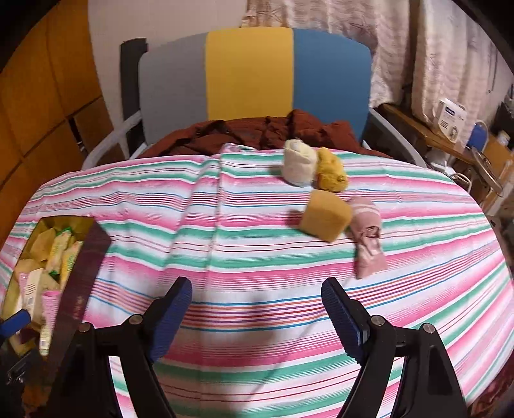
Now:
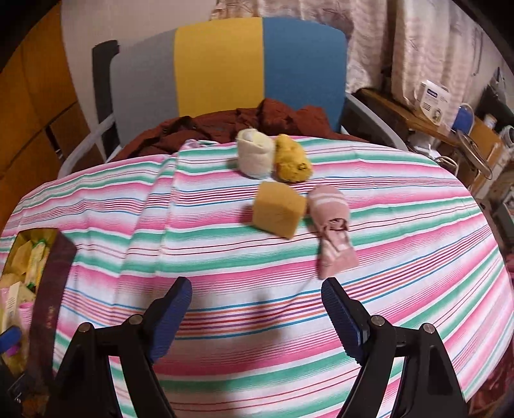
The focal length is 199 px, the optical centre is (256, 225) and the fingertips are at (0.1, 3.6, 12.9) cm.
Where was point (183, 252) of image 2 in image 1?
[234, 249]
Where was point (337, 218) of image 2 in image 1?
[372, 226]
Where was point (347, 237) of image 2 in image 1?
[378, 243]
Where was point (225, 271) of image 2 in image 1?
[274, 268]
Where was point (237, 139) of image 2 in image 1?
[284, 148]
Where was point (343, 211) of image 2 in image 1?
[377, 220]
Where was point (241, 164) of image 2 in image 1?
[285, 172]
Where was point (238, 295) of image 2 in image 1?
[285, 290]
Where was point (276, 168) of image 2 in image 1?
[317, 178]
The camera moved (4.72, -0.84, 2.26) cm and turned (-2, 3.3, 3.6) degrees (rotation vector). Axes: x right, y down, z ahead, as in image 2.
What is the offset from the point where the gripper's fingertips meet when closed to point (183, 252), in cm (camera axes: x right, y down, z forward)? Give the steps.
In image 1: (234, 249)
Lens distortion: too large to triangulate
Estimated depth ≈ 22.6 cm
Right of the camera ≈ -8.7 cm
Down from the camera ≈ 3.2 cm
Offset = (right, down, depth) − fingertips = (-8.7, 3.2, 22.6) − (0.1, 3.6, 12.9) = (-8.8, -0.4, 9.7) cm
If I closed now, would that point be between the fingertips? no
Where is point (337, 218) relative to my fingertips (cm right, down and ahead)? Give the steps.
In image 1: (372, 226)
Lens distortion: too large to triangulate
Estimated depth ≈ 22.1 cm
Right of the camera ≈ 9.6 cm
Down from the camera ≈ -0.8 cm
Offset = (right, down, depth) − fingertips = (9.6, -0.8, 22.1) − (0.1, 3.6, 12.9) = (9.5, -4.4, 9.2) cm
If I closed now, would that point be between the fingertips? no
